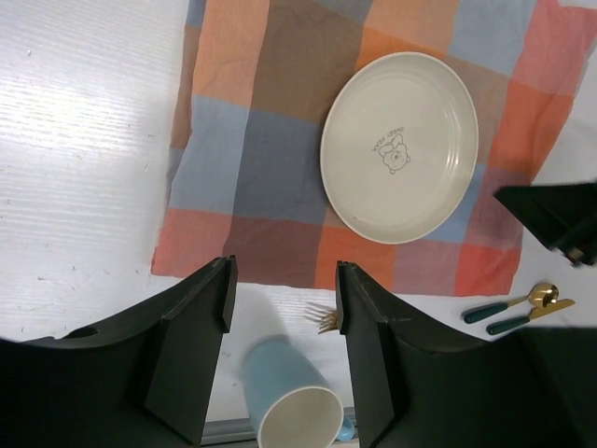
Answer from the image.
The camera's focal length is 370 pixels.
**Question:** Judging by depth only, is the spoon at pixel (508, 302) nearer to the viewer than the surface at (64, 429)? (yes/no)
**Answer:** No.

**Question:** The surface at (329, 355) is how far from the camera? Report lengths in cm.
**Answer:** 44.4 centimetres.

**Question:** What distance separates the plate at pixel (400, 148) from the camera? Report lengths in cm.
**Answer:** 40.5 centimetres.

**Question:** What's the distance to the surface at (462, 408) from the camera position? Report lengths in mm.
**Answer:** 46 millimetres.

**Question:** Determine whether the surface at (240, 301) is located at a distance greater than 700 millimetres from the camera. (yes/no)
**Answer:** No.

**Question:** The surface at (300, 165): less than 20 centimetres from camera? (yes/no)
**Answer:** No.

